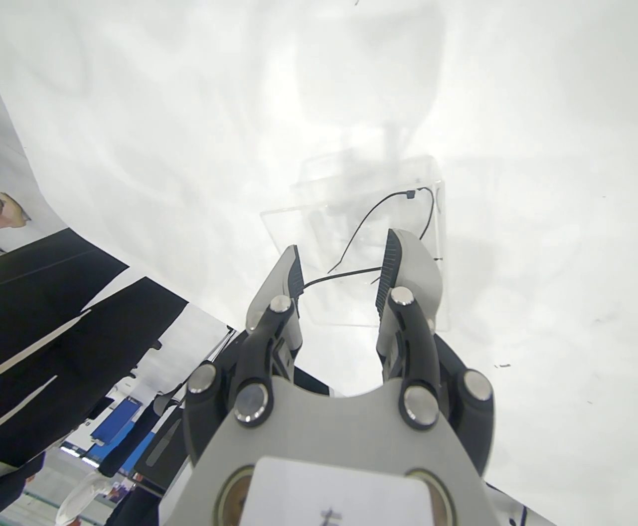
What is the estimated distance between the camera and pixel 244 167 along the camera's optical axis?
0.157 meters

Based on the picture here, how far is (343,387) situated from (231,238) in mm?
245

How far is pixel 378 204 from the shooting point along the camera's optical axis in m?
0.145

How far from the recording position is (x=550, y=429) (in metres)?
0.224

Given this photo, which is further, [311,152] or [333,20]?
[311,152]

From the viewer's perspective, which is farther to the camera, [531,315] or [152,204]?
[152,204]

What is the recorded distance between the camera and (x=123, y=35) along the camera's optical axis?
0.131 metres

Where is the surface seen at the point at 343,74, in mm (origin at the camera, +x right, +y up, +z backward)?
(3, 87, -112)

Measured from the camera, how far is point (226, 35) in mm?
118

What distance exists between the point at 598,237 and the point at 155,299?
2.789ft

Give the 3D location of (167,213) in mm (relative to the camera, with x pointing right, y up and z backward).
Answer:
(-158, 30, -204)

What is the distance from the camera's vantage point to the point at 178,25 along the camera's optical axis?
0.121 metres

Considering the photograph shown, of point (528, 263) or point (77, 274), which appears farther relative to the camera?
point (77, 274)

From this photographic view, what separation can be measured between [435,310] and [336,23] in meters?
0.134

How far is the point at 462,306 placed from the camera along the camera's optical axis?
17.0cm

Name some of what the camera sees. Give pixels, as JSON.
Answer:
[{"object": "shallow clear plastic tray", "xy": [343, 308]}]

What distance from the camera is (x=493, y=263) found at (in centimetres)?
14.4

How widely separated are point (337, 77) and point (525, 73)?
8.3 cm
